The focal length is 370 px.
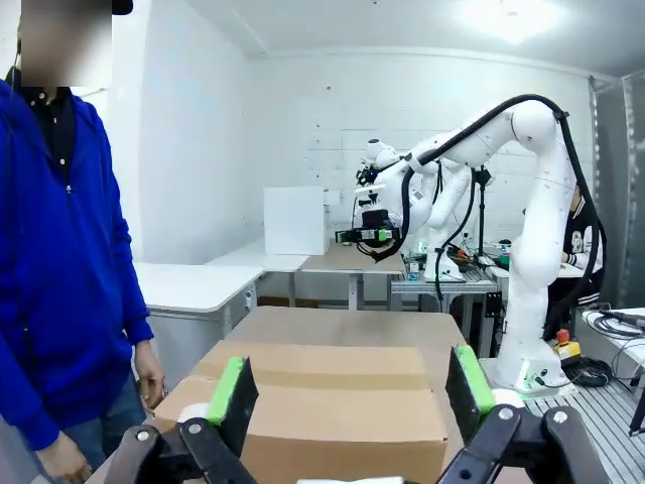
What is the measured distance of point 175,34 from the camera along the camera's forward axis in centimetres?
196.2

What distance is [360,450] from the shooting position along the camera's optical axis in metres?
0.36

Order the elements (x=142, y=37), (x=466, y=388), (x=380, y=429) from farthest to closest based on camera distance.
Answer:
1. (x=142, y=37)
2. (x=380, y=429)
3. (x=466, y=388)

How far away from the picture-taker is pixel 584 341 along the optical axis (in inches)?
36.83

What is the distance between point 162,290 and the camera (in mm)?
1258

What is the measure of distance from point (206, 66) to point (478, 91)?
2.20m

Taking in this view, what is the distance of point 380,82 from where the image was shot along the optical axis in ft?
9.37

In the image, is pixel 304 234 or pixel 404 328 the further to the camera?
pixel 304 234

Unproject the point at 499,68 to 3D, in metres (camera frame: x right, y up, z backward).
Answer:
(1.521, 1.546, -2.639)

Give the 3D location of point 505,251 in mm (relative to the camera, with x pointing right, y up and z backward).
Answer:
(1257, -28, -2311)

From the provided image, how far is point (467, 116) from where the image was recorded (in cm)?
278.4

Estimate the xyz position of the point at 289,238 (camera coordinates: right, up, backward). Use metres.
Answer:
(-0.209, 0.057, -2.301)

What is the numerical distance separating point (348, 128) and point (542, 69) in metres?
1.87

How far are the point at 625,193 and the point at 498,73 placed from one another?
149.8 centimetres

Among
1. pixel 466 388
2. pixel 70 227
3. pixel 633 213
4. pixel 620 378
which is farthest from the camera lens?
pixel 633 213

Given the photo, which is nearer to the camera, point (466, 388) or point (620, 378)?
point (466, 388)

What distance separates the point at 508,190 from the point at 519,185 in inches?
4.75

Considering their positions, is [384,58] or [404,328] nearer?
[404,328]

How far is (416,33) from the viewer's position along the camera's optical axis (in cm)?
250.1

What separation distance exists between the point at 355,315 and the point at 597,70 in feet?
10.75

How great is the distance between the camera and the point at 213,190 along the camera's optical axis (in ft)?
8.54

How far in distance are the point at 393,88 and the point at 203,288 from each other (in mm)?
2388

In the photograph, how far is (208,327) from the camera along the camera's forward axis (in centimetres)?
220.7
